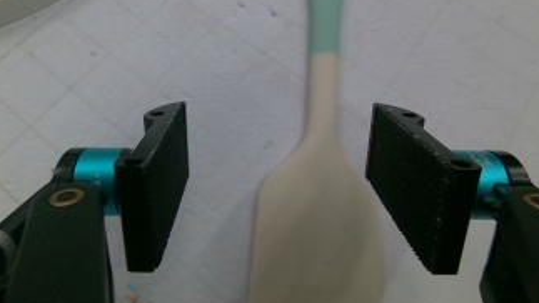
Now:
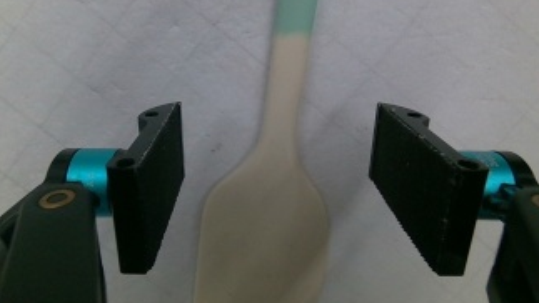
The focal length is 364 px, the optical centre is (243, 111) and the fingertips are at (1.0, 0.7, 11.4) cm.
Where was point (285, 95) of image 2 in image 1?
[323, 100]
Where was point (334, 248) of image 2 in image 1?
[387, 237]
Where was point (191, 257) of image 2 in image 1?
[245, 252]
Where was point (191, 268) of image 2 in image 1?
[245, 265]
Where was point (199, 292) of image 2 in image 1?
[254, 292]
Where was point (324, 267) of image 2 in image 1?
[381, 257]
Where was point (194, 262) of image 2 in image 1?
[248, 257]
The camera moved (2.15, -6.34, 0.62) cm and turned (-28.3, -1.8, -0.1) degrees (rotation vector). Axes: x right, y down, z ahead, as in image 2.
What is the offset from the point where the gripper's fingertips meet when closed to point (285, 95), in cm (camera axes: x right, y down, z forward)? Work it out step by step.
Same point in image 1: (323, 100)
Lens distortion: small
With the camera's turn undone = (323, 100) rotated by (28.3, 1.8, 0.1) degrees = (349, -100)
Disparity in y = -100 - 95 = -195 px
Pixels from centre = -100 - 111 = -211 px
Depth = (focal length * move down - pixels from centre * move ahead) / disparity = (364 * (-6.34) - (-211) * 0.62) / (-195) = (-2307.76 - (-130.82)) / (-195) = -2176.94 / (-195) = 11.2 cm
Right of the camera = (x - centre x) * depth / focal length = (285 - 243) * 11.2 / 364 = 1.3 cm
Down from the camera = (y - centre y) * depth / focal length = (95 - 111) * 11.2 / 364 = -0.5 cm
From the fingertips = (right, down, depth) - fingertips = (1.3, -0.5, 11.2) - (1.0, 0.7, 11.4) = (0.3, -1.2, -0.2) cm
Between the fingers? maybe
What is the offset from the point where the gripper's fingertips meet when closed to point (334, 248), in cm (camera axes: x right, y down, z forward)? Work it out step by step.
Same point in image 1: (387, 237)
Lens distortion: small
With the camera's turn undone = (387, 237) rotated by (28.3, 1.8, 0.1) degrees = (394, 53)
Disparity in y = 53 - 248 = -195 px
Pixels from centre = 53 - 111 = -58 px
Depth = (focal length * move down - pixels from centre * move ahead) / disparity = (364 * (-6.34) - (-58) * 0.62) / (-195) = (-2307.76 - (-35.96)) / (-195) = -2271.8 / (-195) = 11.7 cm
Right of the camera = (x - centre x) * depth / focal length = (334 - 243) * 11.7 / 364 = 2.9 cm
Down from the camera = (y - centre y) * depth / focal length = (248 - 111) * 11.7 / 364 = 4.4 cm
From the fingertips = (right, down, depth) - fingertips = (2.9, 4.4, 11.7) - (1.0, 0.7, 11.4) = (1.9, 3.7, 0.3) cm
Between the fingers? no
